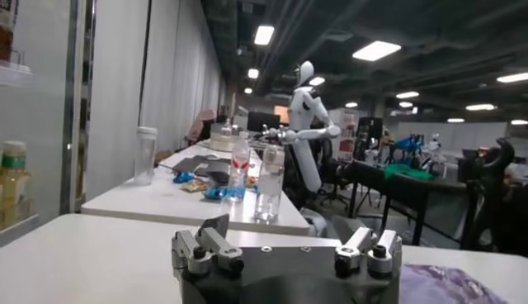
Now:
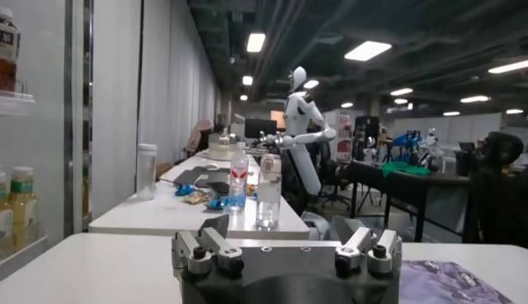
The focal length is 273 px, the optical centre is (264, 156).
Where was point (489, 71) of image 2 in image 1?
[498, 79]
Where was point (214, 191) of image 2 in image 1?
[214, 180]
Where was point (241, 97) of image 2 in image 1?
[245, 90]
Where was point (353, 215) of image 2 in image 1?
[351, 215]
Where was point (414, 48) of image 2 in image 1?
[424, 51]
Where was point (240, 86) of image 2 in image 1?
[245, 79]
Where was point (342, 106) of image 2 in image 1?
[347, 105]
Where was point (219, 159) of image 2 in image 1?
[219, 149]
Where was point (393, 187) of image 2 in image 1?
[394, 189]
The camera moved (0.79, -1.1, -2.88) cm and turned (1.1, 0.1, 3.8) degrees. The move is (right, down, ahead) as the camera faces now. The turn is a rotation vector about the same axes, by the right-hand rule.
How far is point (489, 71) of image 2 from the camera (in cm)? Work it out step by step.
In image 1: (498, 79)
Lens distortion: small
With the camera's turn undone = (498, 79) rotated by (-1.1, -0.1, -3.8) degrees = (490, 70)
Shift in x = 490 - 489 = 1 px, too small to triangulate
Depth by eye ≈ 702.0 cm
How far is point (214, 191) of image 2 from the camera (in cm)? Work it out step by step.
In image 1: (214, 180)
Lens distortion: small
With the camera's turn undone = (214, 180) rotated by (-1.1, -0.1, -3.8) degrees = (215, 189)
Shift in y = 189 - 191 = -2 px, too small to triangulate
Depth by eye ≈ 107.0 cm
